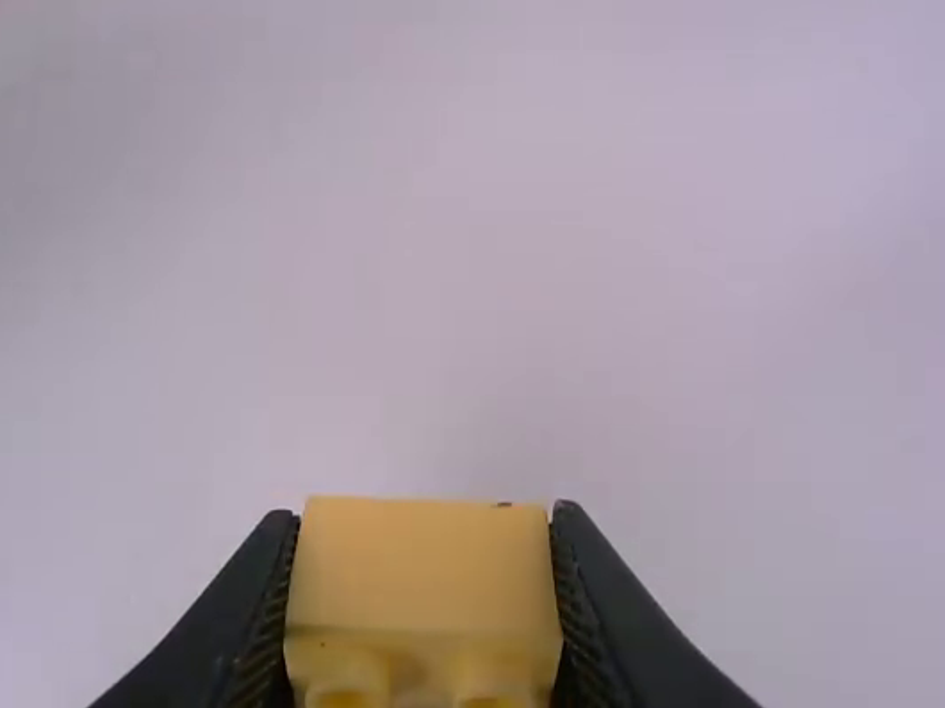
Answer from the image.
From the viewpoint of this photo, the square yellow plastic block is 8 cm away.
